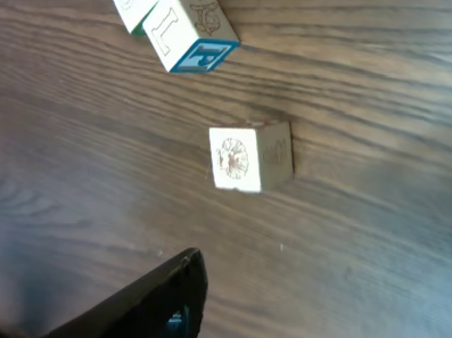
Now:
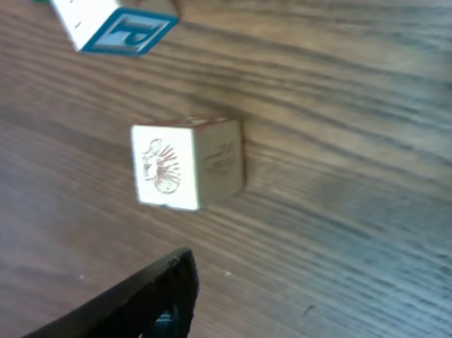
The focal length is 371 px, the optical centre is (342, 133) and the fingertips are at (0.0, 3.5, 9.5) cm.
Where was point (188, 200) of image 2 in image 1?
[253, 184]
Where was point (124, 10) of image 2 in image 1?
[201, 40]
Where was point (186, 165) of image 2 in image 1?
[252, 157]
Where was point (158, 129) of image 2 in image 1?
[230, 130]
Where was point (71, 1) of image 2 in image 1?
[161, 35]
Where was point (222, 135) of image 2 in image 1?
[277, 134]
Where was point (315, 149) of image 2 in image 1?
[349, 142]
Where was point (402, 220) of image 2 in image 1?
[419, 197]
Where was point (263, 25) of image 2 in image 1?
[305, 46]
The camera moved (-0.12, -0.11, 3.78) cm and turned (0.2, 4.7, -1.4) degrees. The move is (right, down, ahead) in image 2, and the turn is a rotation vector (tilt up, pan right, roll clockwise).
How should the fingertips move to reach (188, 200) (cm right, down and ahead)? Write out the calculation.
Same point in image 1: (253, 184)
Lens distortion: small
With the camera's turn undone = (253, 184) rotated by (-0.2, -4.7, 1.4) degrees = (219, 184)
Disparity in x = 219 − 188 = 31 px
Pixels from centre = 219 − 342 = -123 px
Depth = (focal length × move right − pixels from centre × move ahead) ÷ disparity = (371 × (-0.12) − (-123) × 3.78) ÷ 31 = (-44.52 − (-464.94)) ÷ 31 = 420.42 ÷ 31 = 13.6 cm
Right of the camera = (x − centre x) × depth ÷ focal length = (188 − 342) × 13.6 ÷ 371 = -5.6 cm
Down from the camera = (y − centre y) × depth ÷ focal length = (200 − 133) × 13.6 ÷ 371 = 2.5 cm
Offset = (right, down, depth) − fingertips = (-5.6, 2.5, 13.6) − (0.0, 3.5, 9.5) = (-5.6, -1.0, 4.1) cm
Between the fingers? no
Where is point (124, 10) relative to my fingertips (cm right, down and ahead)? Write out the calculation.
Same point in image 1: (201, 40)
Lens distortion: small
With the camera's turn undone = (201, 40) rotated by (-0.2, -4.7, 1.4) degrees = (168, 34)
Disparity in x = 168 − 124 = 44 px
Pixels from centre = 168 − 342 = -174 px
Depth = (focal length × move right − pixels from centre × move ahead) ÷ disparity = (371 × (-0.12) − (-174) × 3.78) ÷ 44 = (-44.52 − (-657.72)) ÷ 44 = 613.2 ÷ 44 = 13.9 cm
Right of the camera = (x − centre x) × depth ÷ focal length = (124 − 342) × 13.9 ÷ 371 = -8.2 cm
Down from the camera = (y − centre y) × depth ÷ focal length = (10 − 133) × 13.9 ÷ 371 = -4.6 cm
Offset = (right, down, depth) − fingertips = (-8.2, -4.6, 13.9) − (0.0, 3.5, 9.5) = (-8.2, -8.1, 4.4) cm
Between the fingers? no
